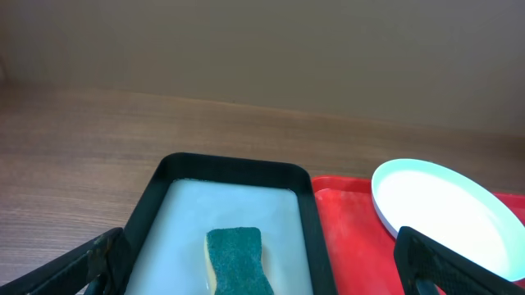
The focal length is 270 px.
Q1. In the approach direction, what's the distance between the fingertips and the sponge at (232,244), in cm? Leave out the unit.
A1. 11.3

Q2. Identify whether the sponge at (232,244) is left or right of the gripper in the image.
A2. left

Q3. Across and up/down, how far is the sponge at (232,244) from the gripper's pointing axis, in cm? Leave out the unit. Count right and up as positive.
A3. [-2.8, -11.8]

